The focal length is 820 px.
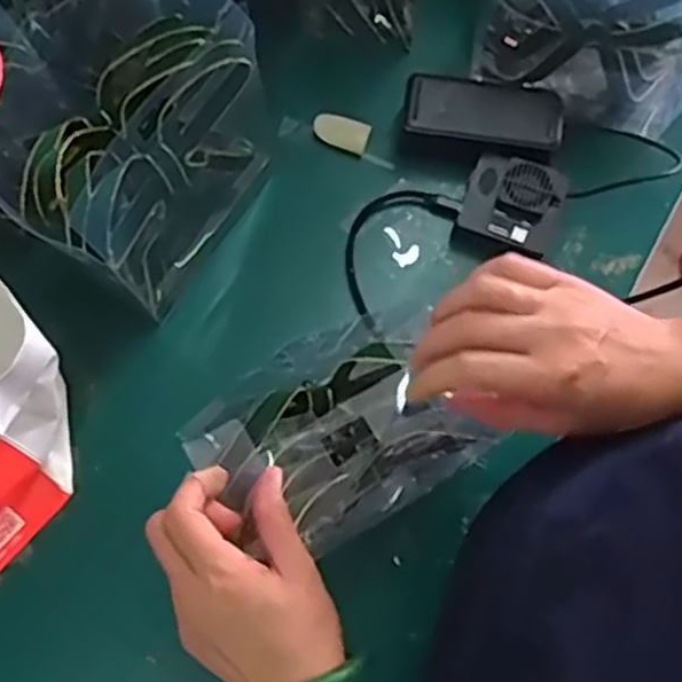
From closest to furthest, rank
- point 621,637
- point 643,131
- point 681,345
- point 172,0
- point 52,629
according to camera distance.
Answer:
point 621,637, point 681,345, point 172,0, point 52,629, point 643,131

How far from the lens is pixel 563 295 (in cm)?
43.0

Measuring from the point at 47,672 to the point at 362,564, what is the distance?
25.4 centimetres

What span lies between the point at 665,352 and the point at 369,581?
306 millimetres

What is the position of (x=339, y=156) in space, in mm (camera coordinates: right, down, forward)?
(-1, -161, 711)

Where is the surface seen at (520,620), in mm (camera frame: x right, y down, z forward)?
(88, 137, 401)

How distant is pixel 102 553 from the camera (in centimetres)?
63.6

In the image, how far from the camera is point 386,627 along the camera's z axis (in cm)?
62.4

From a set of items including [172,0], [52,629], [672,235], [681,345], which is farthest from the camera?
[672,235]

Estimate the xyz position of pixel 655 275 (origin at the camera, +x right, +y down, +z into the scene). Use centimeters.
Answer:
(54.8, -11.4, 142.9)

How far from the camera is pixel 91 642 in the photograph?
629 millimetres

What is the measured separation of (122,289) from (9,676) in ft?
1.012

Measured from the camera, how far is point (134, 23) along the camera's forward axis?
694 mm

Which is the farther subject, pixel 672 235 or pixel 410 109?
pixel 672 235

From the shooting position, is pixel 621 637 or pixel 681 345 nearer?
pixel 621 637

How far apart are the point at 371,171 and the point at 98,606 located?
0.422 meters

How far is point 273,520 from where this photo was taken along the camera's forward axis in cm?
45.9

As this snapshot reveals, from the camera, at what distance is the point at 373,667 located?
1.998 ft

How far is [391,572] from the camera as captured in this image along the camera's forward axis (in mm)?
635

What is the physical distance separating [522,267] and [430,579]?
0.303 metres

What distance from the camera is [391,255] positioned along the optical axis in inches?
27.16

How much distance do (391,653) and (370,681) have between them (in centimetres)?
2.5

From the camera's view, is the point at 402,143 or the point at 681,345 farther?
the point at 402,143
